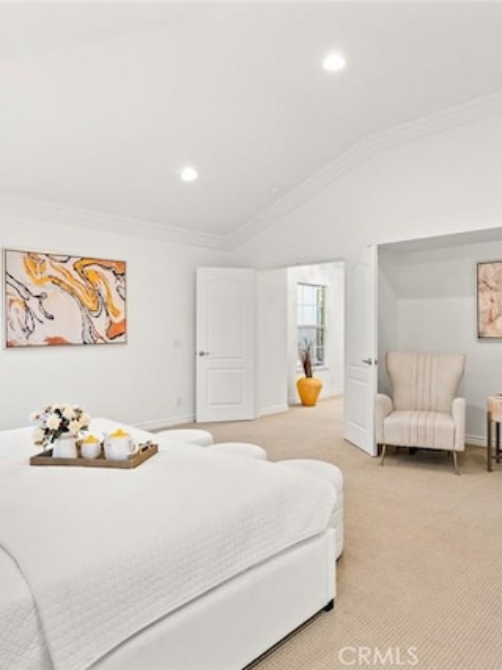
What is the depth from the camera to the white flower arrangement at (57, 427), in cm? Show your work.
Edge pixels: (33, 437), (90, 418)
True size across the line of sight ≈ 29.8 cm
Size in pixels = √((90 - 33)² + (437 - 418)²) = 60 px
Focal length ≈ 480 px
Depth = focal length · true size / size in pixels = 480 · 29.8 / 60 = 238.4 cm
